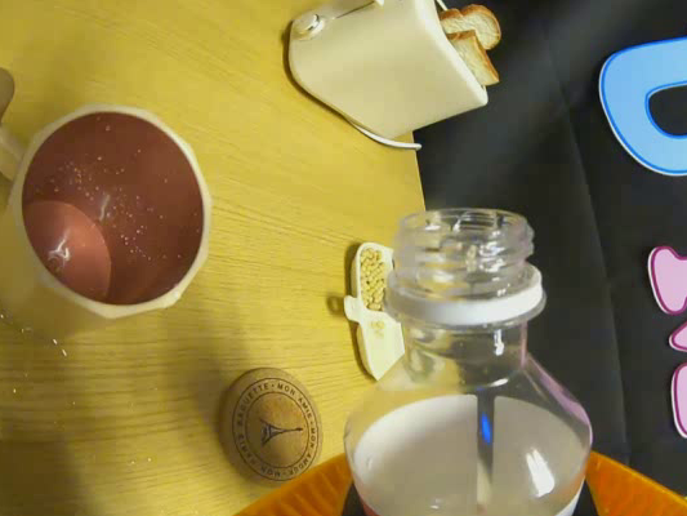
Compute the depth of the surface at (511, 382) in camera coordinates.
Maybe 8.2 centimetres.

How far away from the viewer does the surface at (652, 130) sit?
Maybe 51.8 centimetres.

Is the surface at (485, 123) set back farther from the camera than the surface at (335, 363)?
yes

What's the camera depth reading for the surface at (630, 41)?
53.5 centimetres or so.

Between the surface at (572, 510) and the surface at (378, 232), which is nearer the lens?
The surface at (572, 510) is nearer.

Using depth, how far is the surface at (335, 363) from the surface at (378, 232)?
They're about 21.1 centimetres apart.

